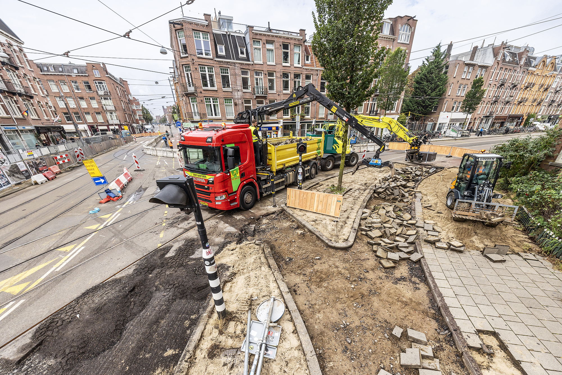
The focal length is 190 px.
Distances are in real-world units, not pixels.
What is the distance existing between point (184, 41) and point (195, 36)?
137 cm

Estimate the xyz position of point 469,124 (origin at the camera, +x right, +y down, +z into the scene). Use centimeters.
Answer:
(4047, -1343, 4078)

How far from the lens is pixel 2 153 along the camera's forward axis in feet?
40.3

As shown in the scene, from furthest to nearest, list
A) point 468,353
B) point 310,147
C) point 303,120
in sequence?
point 303,120 > point 310,147 > point 468,353

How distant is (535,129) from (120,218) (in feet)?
239

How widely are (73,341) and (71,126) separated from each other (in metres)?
53.8

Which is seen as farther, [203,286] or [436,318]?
[203,286]

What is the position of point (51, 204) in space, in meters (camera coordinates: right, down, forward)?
(-11.65, 0.88, 9.63)

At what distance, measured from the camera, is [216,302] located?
3672mm

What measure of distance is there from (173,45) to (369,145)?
90.5 ft

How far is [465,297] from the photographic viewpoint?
13.8 ft

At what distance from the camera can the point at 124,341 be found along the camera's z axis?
12.0ft

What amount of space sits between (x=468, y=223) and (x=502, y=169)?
5.27m

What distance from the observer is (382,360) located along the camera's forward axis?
10.4 ft

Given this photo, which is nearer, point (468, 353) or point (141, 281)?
point (468, 353)

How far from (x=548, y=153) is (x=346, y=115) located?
8.27 metres

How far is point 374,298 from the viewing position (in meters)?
4.29

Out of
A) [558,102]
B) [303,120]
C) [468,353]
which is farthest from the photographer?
[558,102]

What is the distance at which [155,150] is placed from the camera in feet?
76.4

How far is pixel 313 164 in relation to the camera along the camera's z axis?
40.6 feet

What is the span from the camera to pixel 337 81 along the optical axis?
802cm

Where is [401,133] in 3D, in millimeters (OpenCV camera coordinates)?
(8164, -3621, 12844)

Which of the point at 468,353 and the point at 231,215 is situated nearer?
the point at 468,353
